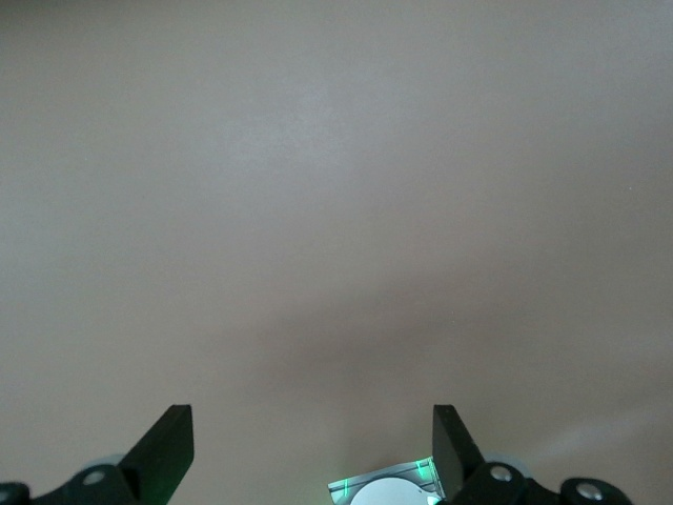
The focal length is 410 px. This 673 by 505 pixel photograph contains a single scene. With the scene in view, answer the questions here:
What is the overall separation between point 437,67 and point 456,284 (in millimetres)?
332

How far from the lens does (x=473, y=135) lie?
0.618 m

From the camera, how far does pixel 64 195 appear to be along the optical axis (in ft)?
2.036

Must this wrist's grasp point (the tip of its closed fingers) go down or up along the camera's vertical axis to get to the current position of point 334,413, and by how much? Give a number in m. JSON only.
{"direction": "down", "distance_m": 0.204}

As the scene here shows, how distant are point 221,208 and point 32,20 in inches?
14.54

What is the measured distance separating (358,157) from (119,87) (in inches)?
14.45

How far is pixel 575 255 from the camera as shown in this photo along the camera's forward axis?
65.3 cm

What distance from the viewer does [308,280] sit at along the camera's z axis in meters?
0.651

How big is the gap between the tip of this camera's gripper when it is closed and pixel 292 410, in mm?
565

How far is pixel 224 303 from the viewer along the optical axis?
0.655 metres

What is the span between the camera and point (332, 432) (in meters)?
0.697

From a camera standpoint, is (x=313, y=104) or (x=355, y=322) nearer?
(x=313, y=104)

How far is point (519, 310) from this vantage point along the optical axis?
26.26 inches

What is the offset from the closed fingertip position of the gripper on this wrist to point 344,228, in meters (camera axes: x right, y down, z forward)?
(0.018, -0.106, 0.474)

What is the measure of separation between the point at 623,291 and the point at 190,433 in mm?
732

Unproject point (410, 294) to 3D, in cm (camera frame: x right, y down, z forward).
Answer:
(11.4, 6.0, 65.9)

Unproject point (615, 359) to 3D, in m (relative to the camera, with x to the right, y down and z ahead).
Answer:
(0.468, 0.173, 0.684)

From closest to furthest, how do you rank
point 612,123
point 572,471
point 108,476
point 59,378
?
point 108,476
point 612,123
point 59,378
point 572,471

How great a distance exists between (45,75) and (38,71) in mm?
11

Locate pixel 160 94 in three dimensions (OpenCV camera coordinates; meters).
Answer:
(-0.265, -0.241, 0.599)

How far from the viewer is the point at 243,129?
24.00 inches

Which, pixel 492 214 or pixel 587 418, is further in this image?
pixel 587 418

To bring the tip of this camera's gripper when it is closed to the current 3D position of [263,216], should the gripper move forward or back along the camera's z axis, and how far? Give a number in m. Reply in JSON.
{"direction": "forward", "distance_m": 0.468}

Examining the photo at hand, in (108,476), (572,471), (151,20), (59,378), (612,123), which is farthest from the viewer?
(572,471)

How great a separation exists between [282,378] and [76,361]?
0.340m

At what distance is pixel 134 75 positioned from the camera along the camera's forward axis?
23.35 inches
